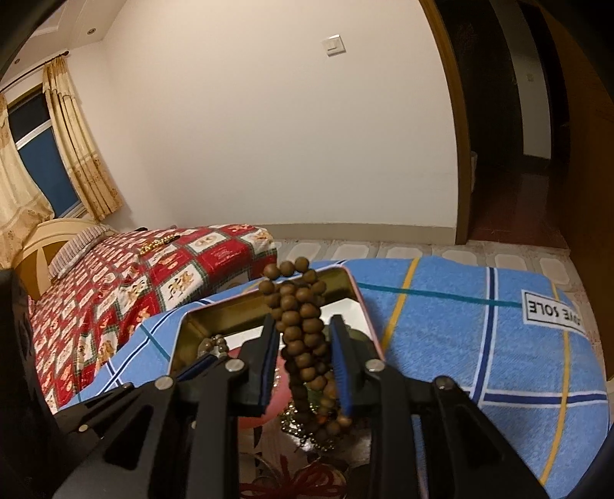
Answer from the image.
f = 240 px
1. Give me the depth of the blue cloth at (x=480, y=338).
(A) 12.6cm
(B) 8.6cm
(A)
2. Give me the depth of point (x=475, y=324).
(A) 27.8cm
(B) 13.6cm
(C) 19.4cm
(B)
3. Give me the depth of point (x=373, y=223).
(A) 122.8cm
(B) 238.5cm
(A)
4. Give me the depth of point (x=155, y=167).
(A) 283.4cm
(B) 171.4cm
(C) 62.6cm
(D) 103.6cm
(B)
5. Give me the depth of point (x=431, y=299).
(A) 11.1cm
(B) 7.3cm
(C) 25.5cm
(D) 16.8cm
(D)
